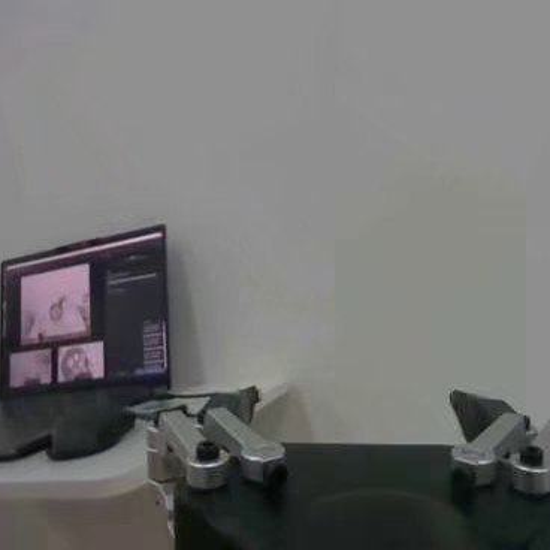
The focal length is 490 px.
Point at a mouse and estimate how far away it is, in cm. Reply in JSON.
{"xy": [90, 431], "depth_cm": 46.2}
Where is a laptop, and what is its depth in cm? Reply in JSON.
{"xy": [84, 308], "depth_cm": 77.0}
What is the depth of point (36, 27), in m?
0.861
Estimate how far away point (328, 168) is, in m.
0.693
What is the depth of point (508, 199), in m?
0.621
